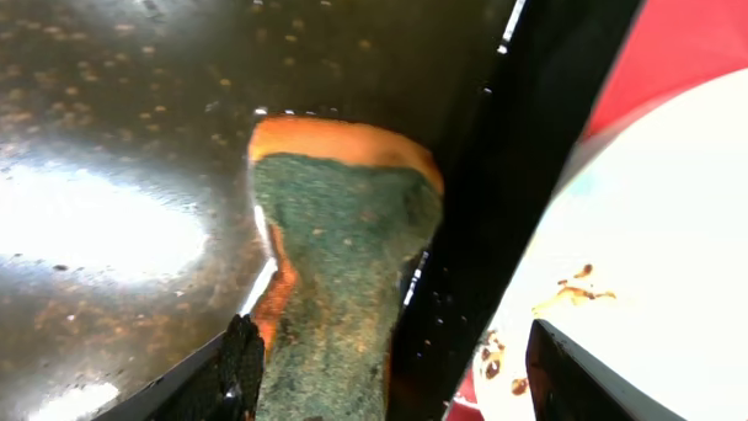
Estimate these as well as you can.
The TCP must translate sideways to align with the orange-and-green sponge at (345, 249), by 1 centimetre left.
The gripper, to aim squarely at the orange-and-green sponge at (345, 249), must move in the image up.
